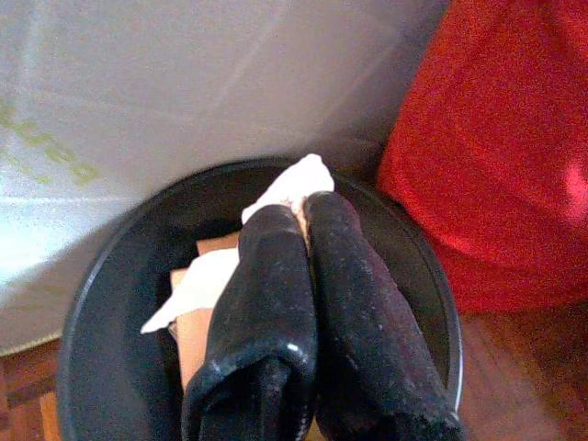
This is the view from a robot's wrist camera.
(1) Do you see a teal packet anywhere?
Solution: No.
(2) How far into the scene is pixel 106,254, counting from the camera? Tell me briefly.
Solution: Maybe 0.309 m.
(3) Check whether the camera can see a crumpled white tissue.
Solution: Yes.
